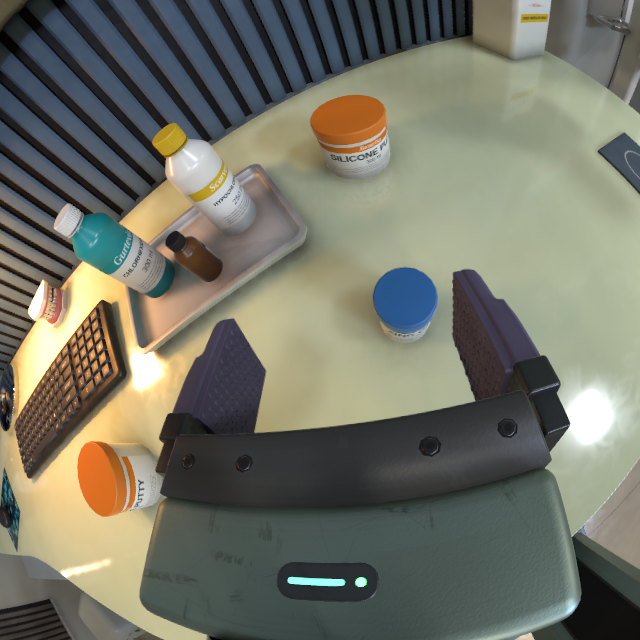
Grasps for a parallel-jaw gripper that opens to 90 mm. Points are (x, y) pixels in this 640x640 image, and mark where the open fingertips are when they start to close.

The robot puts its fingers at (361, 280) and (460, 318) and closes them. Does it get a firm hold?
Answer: Yes

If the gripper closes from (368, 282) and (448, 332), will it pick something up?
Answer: Yes

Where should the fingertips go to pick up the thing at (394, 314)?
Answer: [[362, 310], [447, 311]]

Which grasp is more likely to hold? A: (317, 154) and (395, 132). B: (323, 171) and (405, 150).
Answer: A

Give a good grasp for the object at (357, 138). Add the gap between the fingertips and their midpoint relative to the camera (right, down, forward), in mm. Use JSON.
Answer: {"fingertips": [[314, 143], [391, 127]], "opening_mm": 90, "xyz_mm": [37, -211, 292]}

